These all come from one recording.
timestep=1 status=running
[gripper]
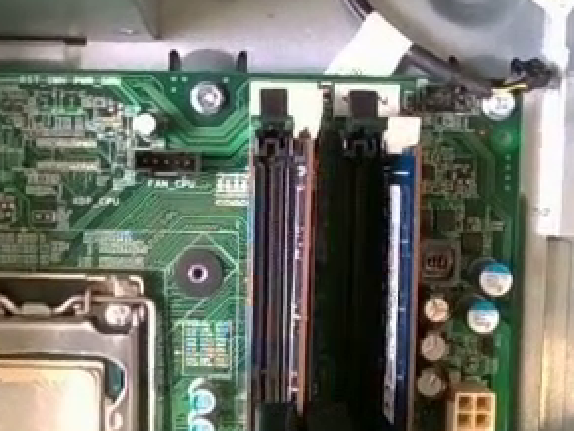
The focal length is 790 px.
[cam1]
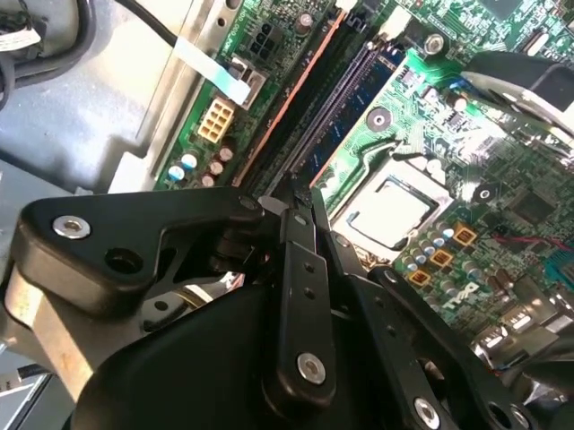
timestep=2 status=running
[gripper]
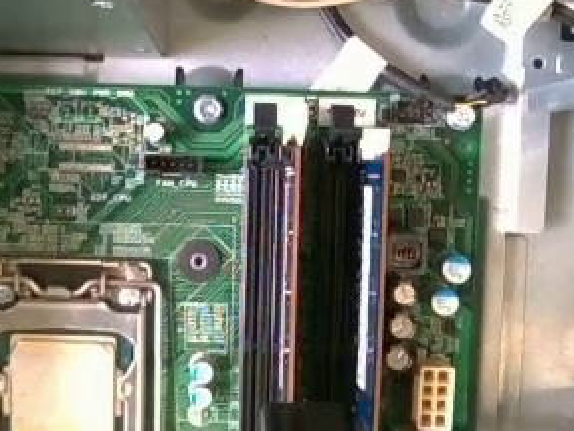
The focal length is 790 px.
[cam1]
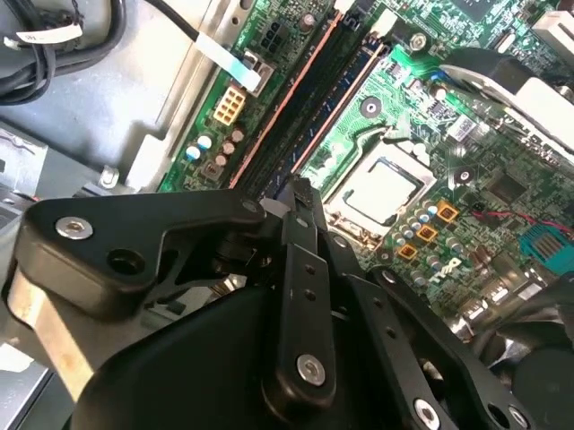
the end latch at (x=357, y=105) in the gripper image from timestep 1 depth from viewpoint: 0.18 meters
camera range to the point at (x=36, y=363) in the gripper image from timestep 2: 0.22 meters
